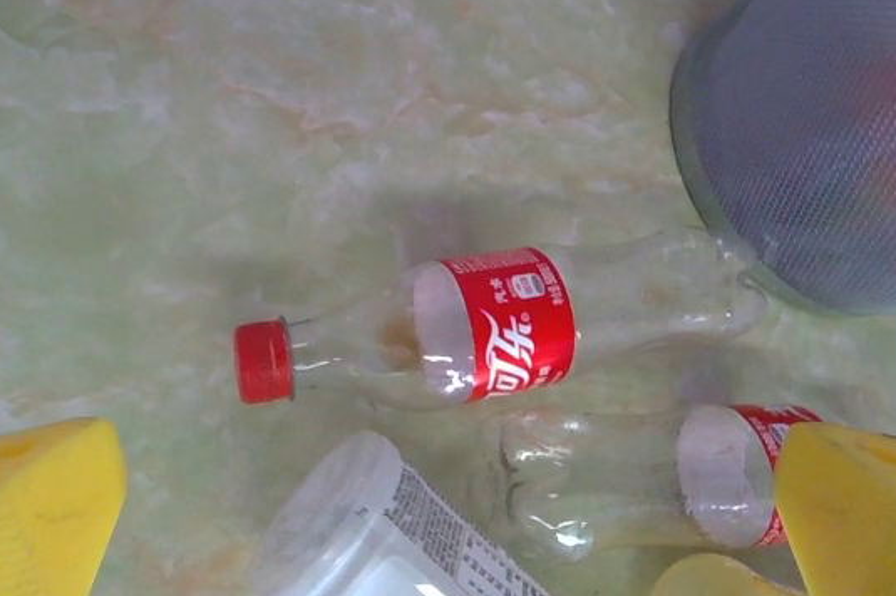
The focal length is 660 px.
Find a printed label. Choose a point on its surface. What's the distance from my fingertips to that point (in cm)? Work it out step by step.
Where the fingertips would meet: pixel (448, 412), depth ~ 9.5 cm
Printed label: pixel (516, 298), depth ~ 25.9 cm
Ahead = object depth - fingertip depth = 25.9 - 9.5 = 16.4 cm
Right of the fingertips ~ 2.9 cm
Down from the fingertips ~ 0.6 cm
Total distance = sqrt(ahead**2 + right**2 + down**2) = sqrt(16.4**2 + 2.9**2 + 0.6**2) = 16.7 cm
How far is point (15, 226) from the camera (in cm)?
26.0
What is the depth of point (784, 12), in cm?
33.3
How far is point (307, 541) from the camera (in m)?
0.21
